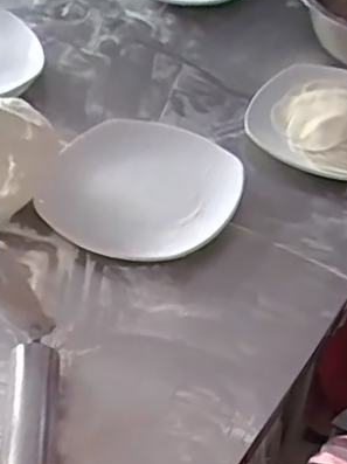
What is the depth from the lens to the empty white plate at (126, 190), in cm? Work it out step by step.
Opposite edges: (33, 198), (241, 198)
Physical span across the view ≈ 19.7 cm
Span in pixels = 241 - 33 = 208 px
Focal length ≈ 670 px
Distance = focal length * physical span / span in pixels = 670 * 19.7 / 208 = 63.5 cm
